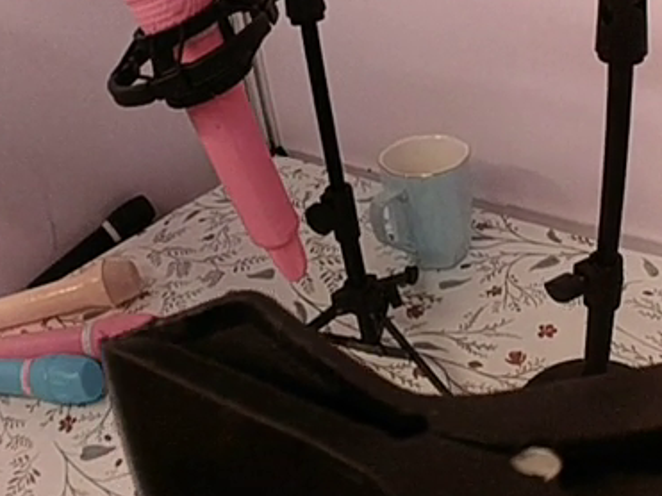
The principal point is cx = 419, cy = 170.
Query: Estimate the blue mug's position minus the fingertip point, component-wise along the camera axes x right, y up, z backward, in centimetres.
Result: [0.2, 1.8, -43.4]
